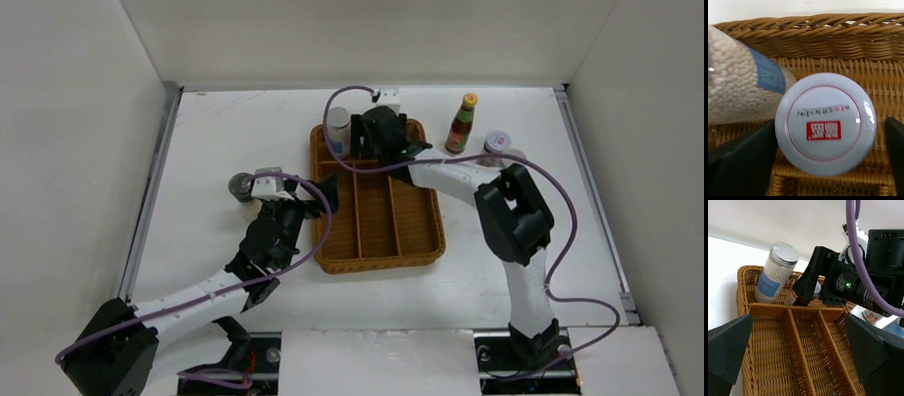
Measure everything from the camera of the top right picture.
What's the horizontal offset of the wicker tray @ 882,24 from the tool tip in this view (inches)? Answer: For the wicker tray @ 882,24: 1.6 inches right.
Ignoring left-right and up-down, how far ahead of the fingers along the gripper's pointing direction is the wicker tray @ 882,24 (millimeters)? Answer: Around 79 millimeters forward.
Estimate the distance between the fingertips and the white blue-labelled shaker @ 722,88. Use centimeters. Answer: 7.1 centimeters in a straight line.
